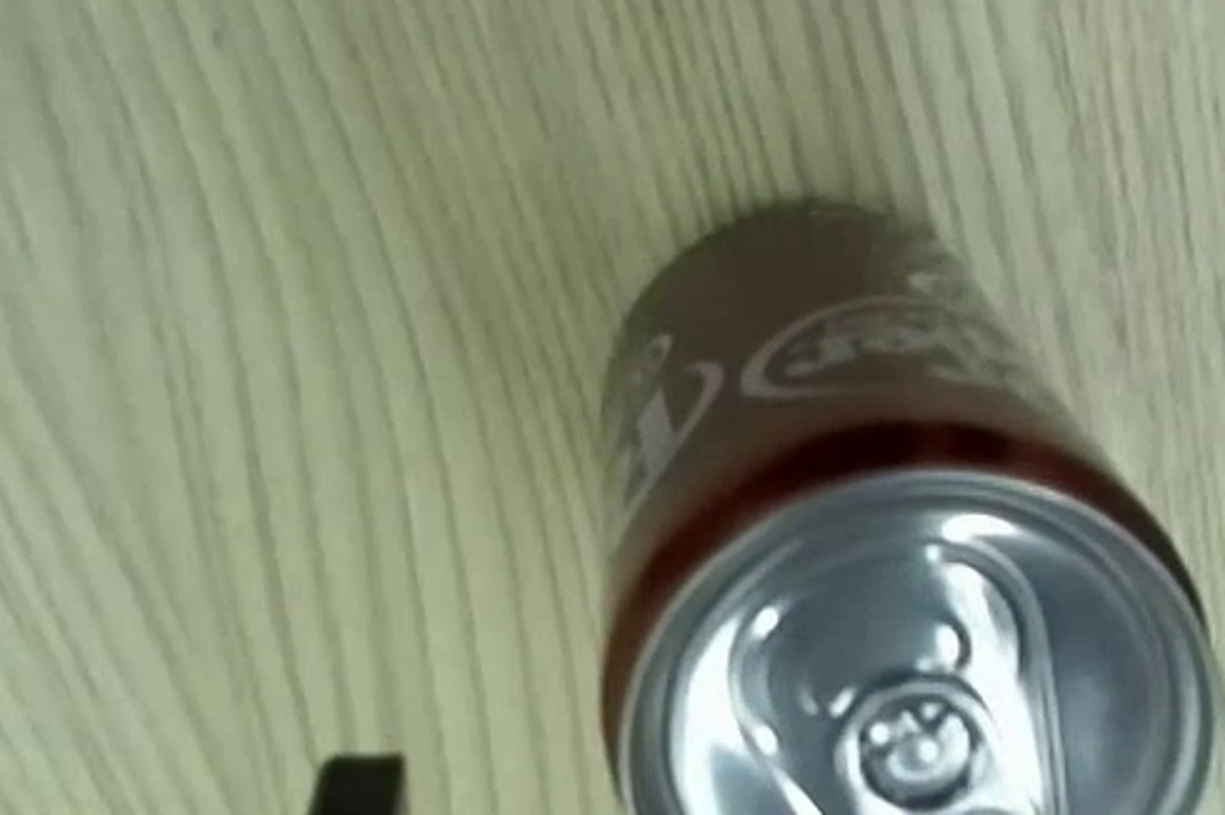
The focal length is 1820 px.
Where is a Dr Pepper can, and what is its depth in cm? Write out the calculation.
Position in the image: (903, 676)
Edge pixels: (625, 798), (1087, 443)
Size in pixels = √((1087 − 625)² + (798 − 443)²) = 583 px
Real size ≈ 5.2 cm
Distance = focal length × real size / size in pixels = 1820 × 5.2 / 583 = 16.2 cm
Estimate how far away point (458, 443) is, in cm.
26.3
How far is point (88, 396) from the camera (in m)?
0.261
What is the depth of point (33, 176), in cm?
24.9
